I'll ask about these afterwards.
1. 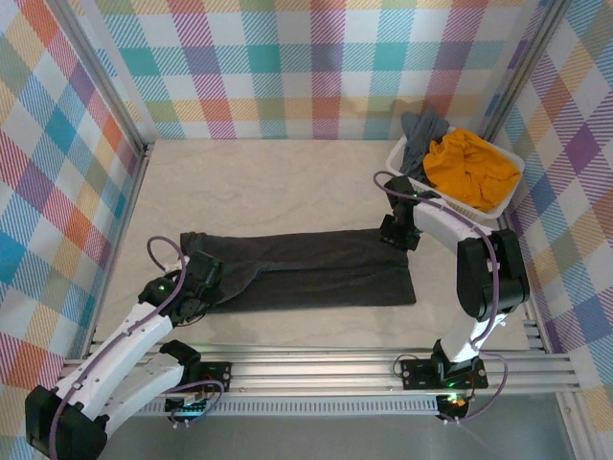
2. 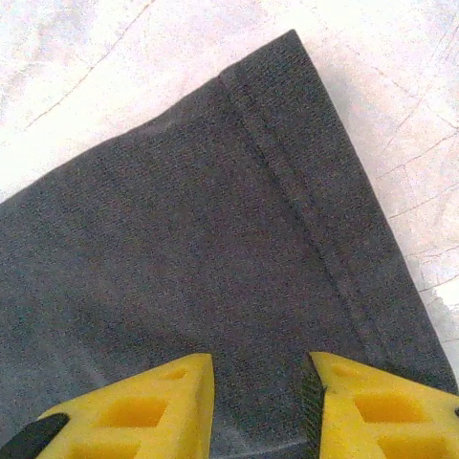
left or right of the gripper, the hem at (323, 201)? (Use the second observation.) right
